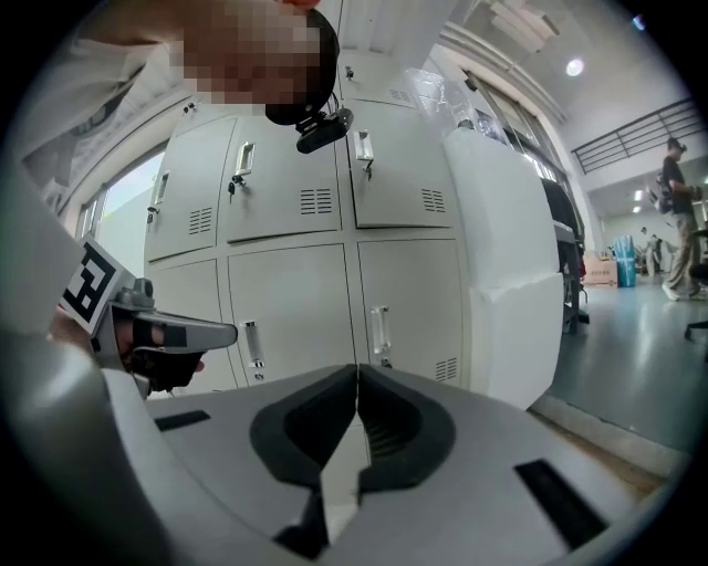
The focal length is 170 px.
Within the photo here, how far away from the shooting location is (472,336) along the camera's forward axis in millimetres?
394

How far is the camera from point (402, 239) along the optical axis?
1.225 feet

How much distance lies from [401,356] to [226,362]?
41.1cm

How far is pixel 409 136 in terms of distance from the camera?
381 mm

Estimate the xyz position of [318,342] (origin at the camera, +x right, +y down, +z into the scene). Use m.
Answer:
(-0.083, 0.127, 0.341)

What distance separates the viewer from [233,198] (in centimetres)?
31.1

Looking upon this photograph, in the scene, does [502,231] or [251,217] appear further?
[502,231]

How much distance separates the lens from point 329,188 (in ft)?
1.147

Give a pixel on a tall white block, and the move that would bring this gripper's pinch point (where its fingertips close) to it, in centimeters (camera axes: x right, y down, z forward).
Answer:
(505,297), offset (37.5, -1.6, 22.7)

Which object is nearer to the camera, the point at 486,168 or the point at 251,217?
the point at 251,217

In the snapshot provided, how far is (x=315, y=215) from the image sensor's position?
34.4cm

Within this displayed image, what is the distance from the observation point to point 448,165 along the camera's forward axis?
0.407m

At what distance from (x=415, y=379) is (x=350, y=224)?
1.097 ft

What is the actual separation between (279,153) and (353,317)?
0.438 meters

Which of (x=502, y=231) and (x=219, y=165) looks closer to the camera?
(x=219, y=165)

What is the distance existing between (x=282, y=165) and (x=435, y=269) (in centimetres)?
44.8

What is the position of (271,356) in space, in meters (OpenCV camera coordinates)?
(-0.187, 0.162, 0.325)

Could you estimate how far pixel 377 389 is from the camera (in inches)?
2.95
